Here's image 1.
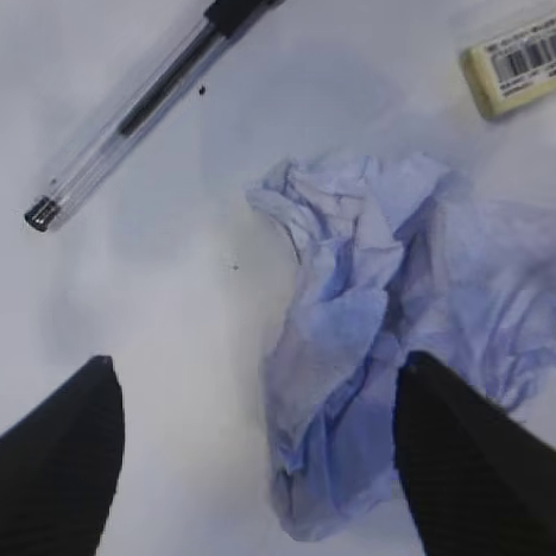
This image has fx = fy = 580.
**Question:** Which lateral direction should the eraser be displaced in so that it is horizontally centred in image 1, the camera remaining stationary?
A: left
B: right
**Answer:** A: left

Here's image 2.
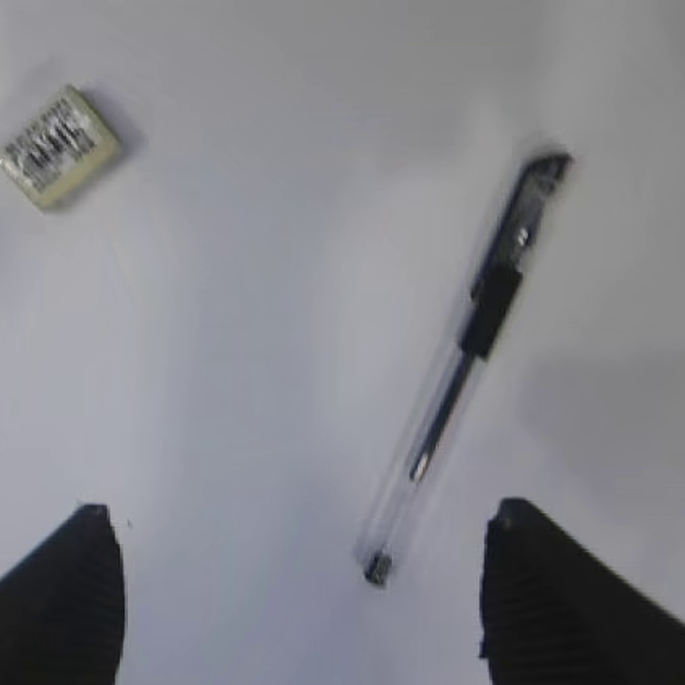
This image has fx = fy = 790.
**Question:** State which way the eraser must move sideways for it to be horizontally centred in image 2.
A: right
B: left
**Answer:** A: right

